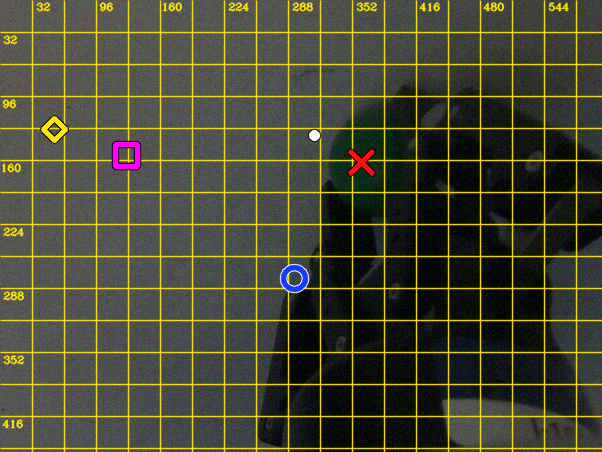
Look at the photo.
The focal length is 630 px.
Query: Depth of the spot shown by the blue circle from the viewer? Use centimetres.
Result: about 34 cm
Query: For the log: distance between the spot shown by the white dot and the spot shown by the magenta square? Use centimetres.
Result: about 9 cm
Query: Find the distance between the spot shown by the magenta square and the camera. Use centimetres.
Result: about 29 cm
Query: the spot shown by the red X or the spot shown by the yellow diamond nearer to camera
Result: the spot shown by the red X
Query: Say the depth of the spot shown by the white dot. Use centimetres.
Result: about 27 cm
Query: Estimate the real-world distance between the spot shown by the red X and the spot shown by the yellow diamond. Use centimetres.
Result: about 14 cm
